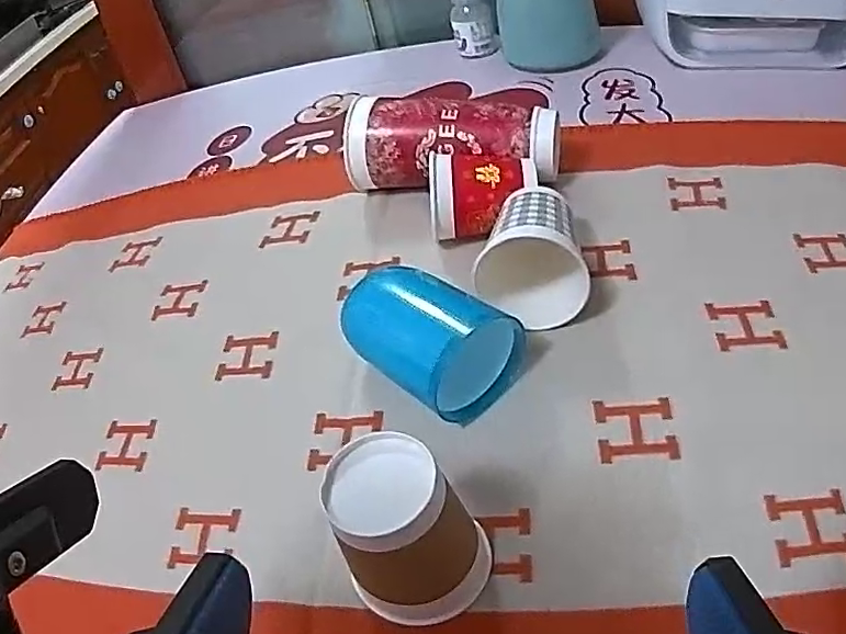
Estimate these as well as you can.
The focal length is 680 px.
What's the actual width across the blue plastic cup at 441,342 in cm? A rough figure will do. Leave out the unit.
7
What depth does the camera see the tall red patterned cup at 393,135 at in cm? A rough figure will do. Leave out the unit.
53
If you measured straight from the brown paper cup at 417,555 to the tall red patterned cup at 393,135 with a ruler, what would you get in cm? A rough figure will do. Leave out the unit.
37
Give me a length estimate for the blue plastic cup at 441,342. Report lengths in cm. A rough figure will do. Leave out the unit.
12
